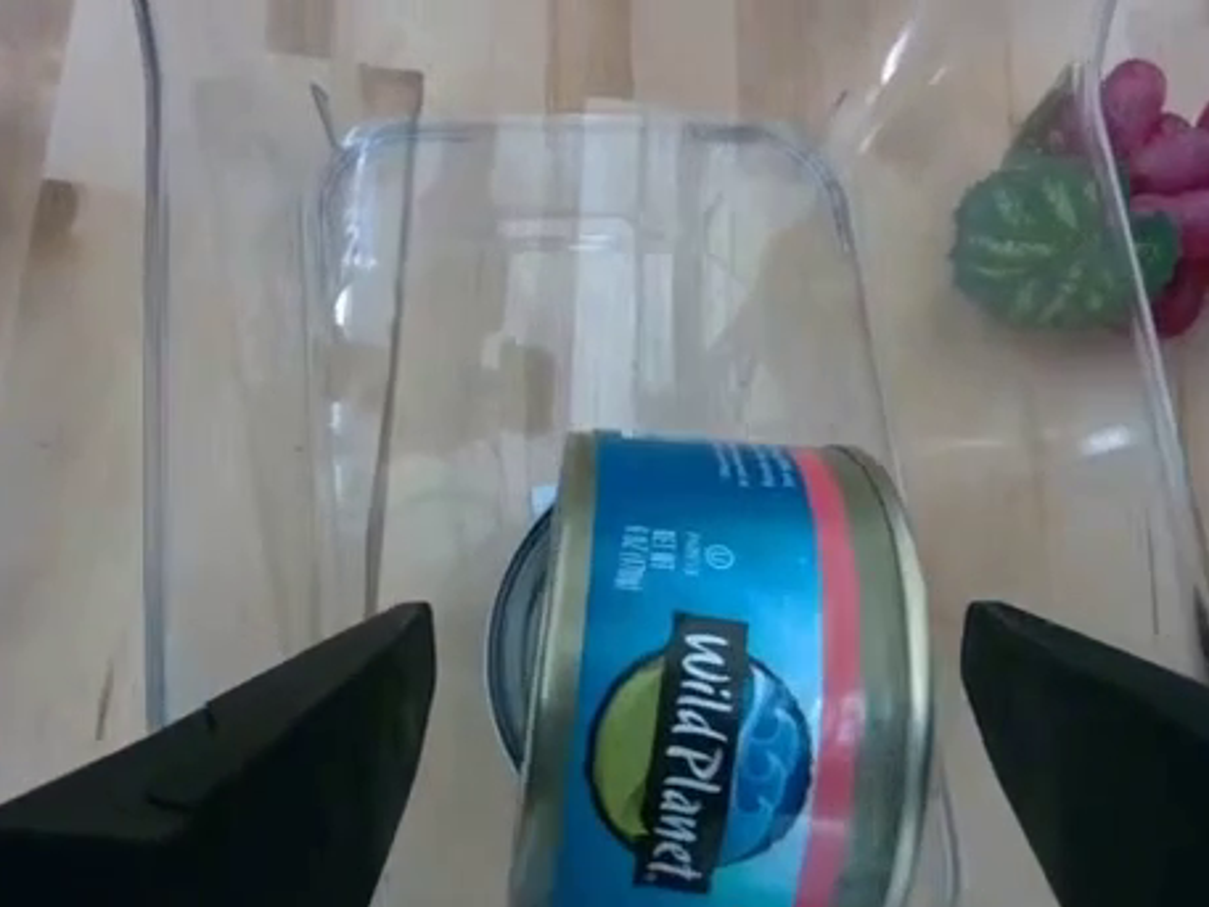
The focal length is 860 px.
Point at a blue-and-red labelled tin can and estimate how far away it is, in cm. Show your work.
Pixel: (731, 731)
Edge pixels: (527, 691), (929, 699)
Size in the image = sqrt((929 - 527)**2 + (699 - 691)**2) = 402 px
Real size ~ 4.7 cm
Distance = focal length * real size / size in the image = 860 * 4.7 / 402 = 10.1 cm
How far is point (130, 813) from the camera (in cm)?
5.6
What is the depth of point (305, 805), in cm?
7.2
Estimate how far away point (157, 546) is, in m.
0.193
